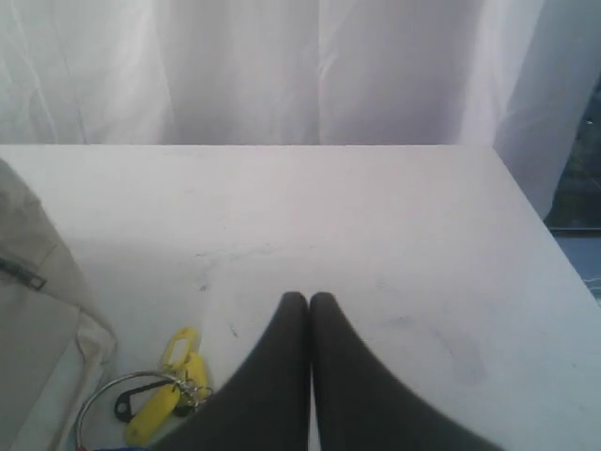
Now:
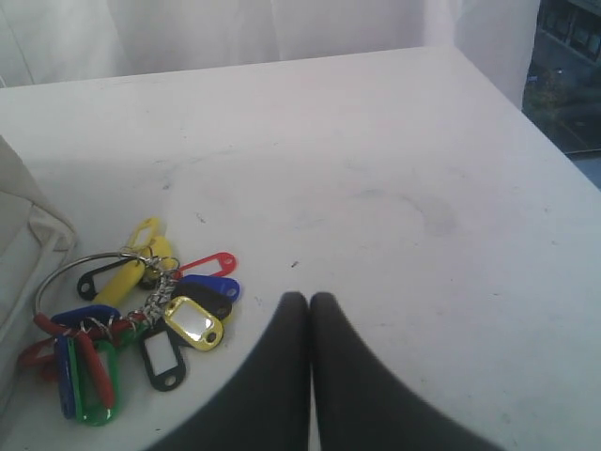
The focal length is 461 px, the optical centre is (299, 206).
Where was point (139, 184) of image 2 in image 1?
[178, 281]
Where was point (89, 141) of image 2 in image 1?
[134, 221]
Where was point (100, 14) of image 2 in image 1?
[156, 83]
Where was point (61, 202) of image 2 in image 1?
[104, 293]
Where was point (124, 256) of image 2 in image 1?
[161, 377]
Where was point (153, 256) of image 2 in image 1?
[188, 378]
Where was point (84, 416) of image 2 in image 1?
out of view
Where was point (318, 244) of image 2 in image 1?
hidden
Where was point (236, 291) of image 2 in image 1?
hidden
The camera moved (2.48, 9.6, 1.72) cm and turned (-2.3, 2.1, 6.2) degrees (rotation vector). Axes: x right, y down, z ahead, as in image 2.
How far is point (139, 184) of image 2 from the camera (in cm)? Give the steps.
Same point in image 1: (178, 281)
Lens distortion: small
Without the rotation = (178, 281) rotated by (2.3, -2.1, -6.2) degrees = (168, 276)
Parallax in y = 276 - 184 = 92 px
Pixels from centre = 276 - 206 = 70 px
Depth = (focal length * move down - pixels from centre * move ahead) / parallax = (461 * 9.6 - 70 * 1.72) / 92 = (4425.6 - 120.4) / 92 = 4305.2 / 92 = 46.8 cm
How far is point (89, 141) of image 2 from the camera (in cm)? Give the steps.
Same point in image 1: (134, 221)
Lens distortion: small
Without the rotation = (134, 221) rotated by (2.3, -2.1, -6.2) degrees = (117, 221)
Parallax in y = 221 - 141 = 80 px
Pixels from centre = 221 - 206 = 15 px
Depth = (focal length * move down - pixels from centre * move ahead) / parallax = (461 * 9.6 - 15 * 1.72) / 80 = (4425.6 - 25.8) / 80 = 4399.8 / 80 = 55.0 cm
